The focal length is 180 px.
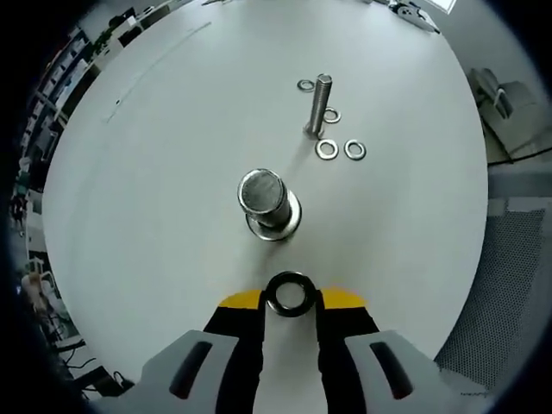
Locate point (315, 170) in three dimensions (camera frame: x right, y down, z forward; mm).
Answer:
(20, -31, 138)

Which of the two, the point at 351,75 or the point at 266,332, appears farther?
the point at 351,75

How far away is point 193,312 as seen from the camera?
12.1 centimetres

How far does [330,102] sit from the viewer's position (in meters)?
0.149

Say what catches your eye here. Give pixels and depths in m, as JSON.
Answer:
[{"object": "silver washer", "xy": [278, 231], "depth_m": 0.118}, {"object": "black washer", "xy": [290, 294], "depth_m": 0.123}, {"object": "thick threaded stud", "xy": [262, 197], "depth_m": 0.067}, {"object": "thin upright bolt", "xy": [317, 105], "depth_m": 0.105}, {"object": "white table", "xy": [155, 172], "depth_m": 0.141}]

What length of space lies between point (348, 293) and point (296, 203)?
0.222 ft

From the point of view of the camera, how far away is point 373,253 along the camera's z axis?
12.7cm

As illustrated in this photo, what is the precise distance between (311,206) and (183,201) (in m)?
0.106

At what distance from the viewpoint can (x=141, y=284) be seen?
0.124 meters

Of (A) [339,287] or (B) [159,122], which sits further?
(B) [159,122]

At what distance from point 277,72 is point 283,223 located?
6.52 inches

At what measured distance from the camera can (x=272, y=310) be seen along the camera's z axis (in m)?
0.121

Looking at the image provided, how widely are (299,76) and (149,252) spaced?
0.758 ft

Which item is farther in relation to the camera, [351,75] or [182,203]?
[351,75]

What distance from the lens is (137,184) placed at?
14.0cm

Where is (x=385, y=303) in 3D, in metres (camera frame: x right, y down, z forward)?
(0.079, 0.076, 0.120)

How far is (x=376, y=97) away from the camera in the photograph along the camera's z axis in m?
0.151

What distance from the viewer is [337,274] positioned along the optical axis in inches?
4.92
